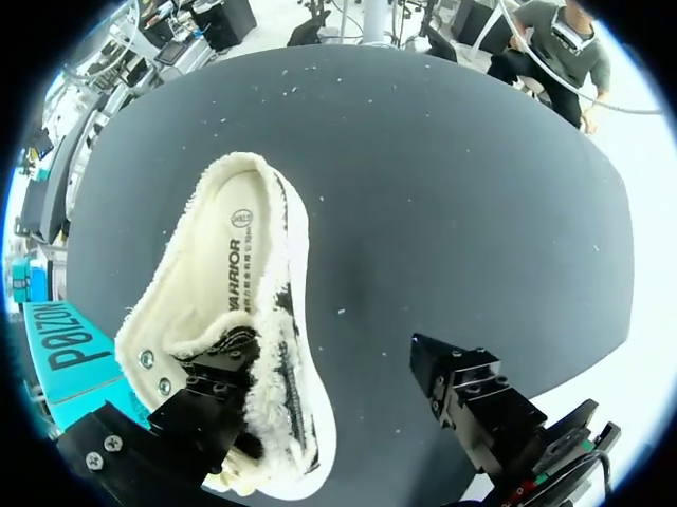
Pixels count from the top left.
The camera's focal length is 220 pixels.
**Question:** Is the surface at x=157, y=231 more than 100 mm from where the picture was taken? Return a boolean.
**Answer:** True

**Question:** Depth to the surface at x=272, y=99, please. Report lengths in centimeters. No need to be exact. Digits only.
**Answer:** 17

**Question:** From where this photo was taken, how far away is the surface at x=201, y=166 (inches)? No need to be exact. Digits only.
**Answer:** 6

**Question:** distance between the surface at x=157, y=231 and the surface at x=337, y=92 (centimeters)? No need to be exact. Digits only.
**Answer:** 22

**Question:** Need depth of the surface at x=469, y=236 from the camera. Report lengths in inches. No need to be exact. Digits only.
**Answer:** 6

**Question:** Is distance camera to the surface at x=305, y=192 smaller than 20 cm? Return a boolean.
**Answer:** True

